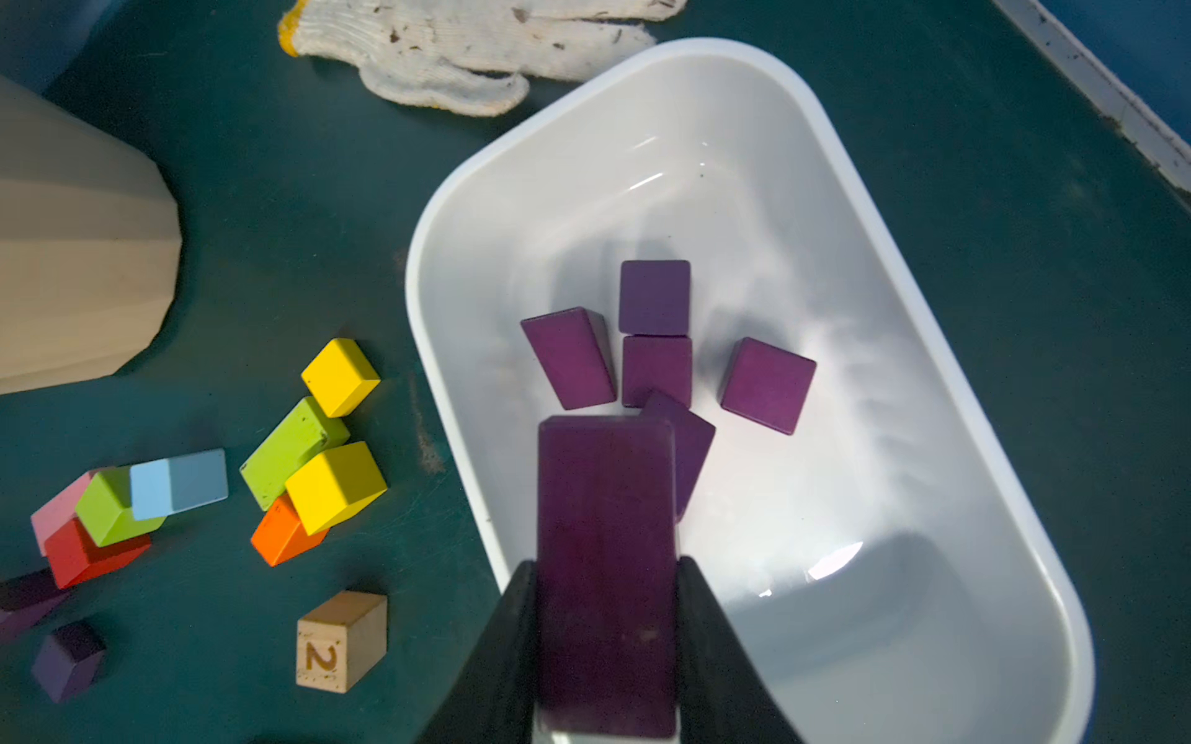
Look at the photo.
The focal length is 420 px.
Please work out how wide the small purple cube seen at (771, 376) is. (in m)
~0.030 m

Give me the direct distance from the small purple cube seen at (771, 376) to the dark purple oblong brick seen at (605, 458). (in m)
~0.107 m

Out of the dark purple oblong brick seen at (605, 458) and the small purple cube seen at (771, 376), which one is the farther away?
the small purple cube

